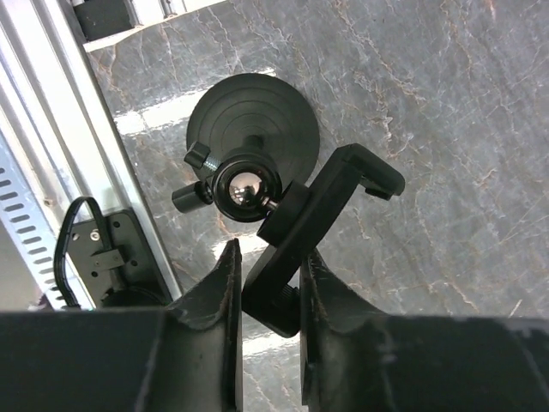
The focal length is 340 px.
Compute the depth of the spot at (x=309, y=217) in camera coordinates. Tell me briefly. Looking through the camera, the spot at (x=309, y=217) is about 4.6 in away.
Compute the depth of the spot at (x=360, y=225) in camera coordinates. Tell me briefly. Looking through the camera, the spot at (x=360, y=225) is about 12.6 in away.
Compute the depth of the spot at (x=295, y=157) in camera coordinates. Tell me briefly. Looking through the camera, the spot at (x=295, y=157) is about 11.4 in away.
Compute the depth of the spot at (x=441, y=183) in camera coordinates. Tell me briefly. Looking through the camera, the spot at (x=441, y=183) is about 12.2 in away.
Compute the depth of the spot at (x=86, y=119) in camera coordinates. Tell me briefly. Looking through the camera, the spot at (x=86, y=119) is about 11.1 in away.
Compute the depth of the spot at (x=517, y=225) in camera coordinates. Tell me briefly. Looking through the camera, the spot at (x=517, y=225) is about 12.8 in away.
